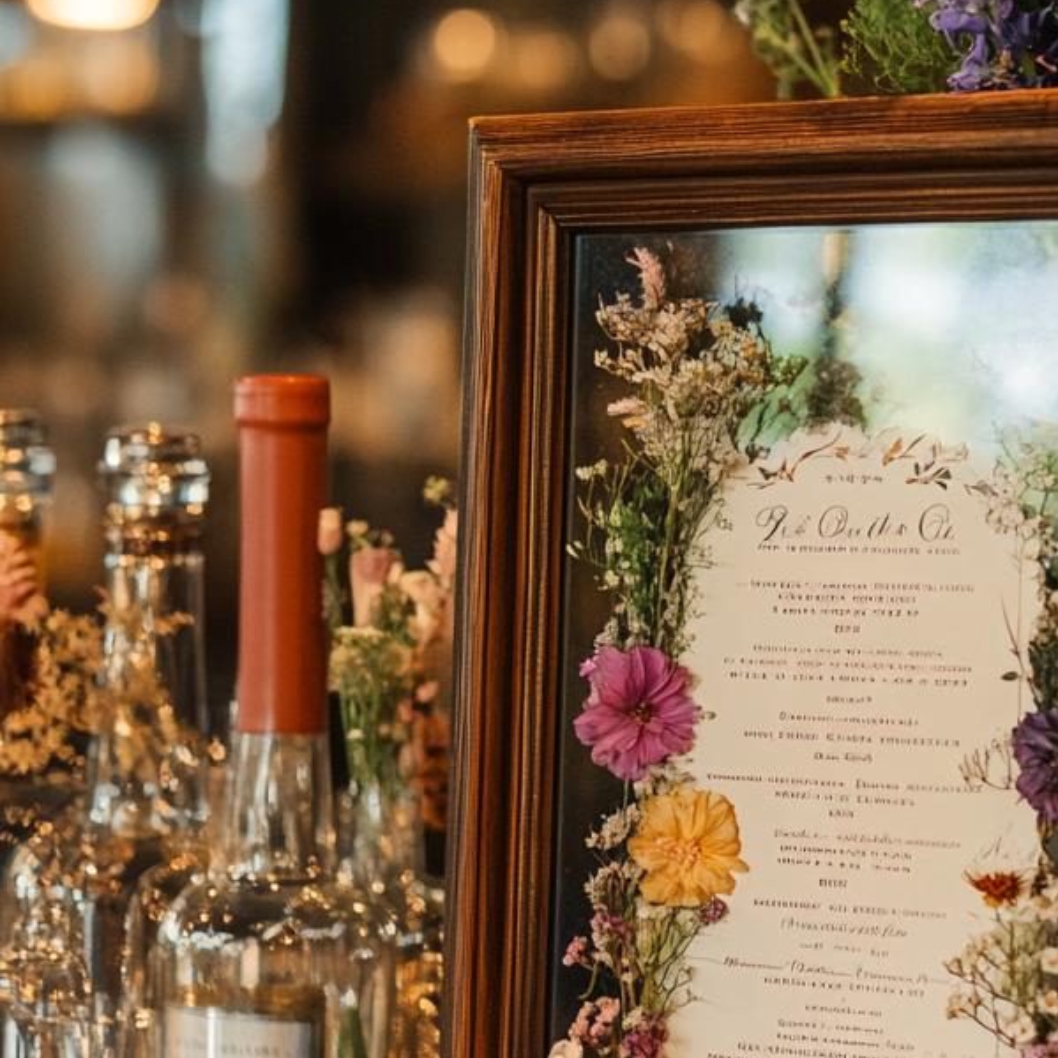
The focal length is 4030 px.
wondering how long the bottle cap at (283,553) is
a. 0.057 m
b. 0.095 m
b

Determine the distance from the framed menu at (882,774) to the pressed flower arrangement at (698,857).
a. 0.056 m
b. 0.106 m
c. 0.029 m
a

